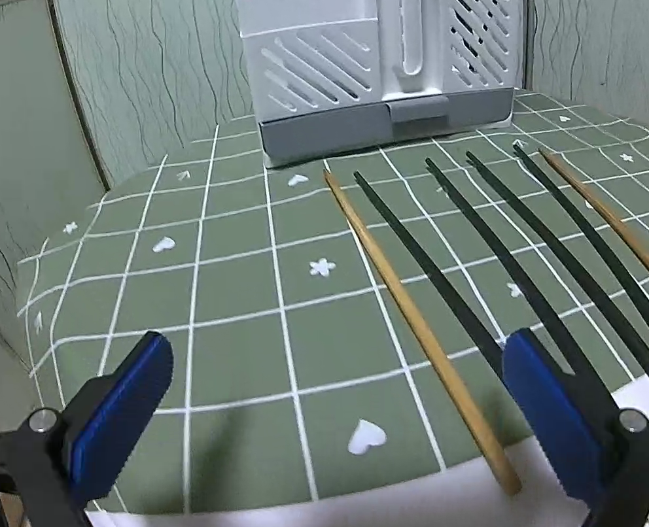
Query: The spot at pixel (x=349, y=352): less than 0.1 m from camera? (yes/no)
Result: No.
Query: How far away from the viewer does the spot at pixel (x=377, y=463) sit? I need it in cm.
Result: 13.8 cm from the camera.
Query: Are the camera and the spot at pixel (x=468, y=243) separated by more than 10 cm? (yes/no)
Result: Yes.
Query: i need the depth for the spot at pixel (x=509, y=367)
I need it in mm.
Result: Its depth is about 106 mm.
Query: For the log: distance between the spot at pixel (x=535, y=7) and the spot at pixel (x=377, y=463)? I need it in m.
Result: Roughly 0.713 m in a straight line.
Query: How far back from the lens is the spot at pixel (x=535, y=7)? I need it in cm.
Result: Maybe 51.1 cm.
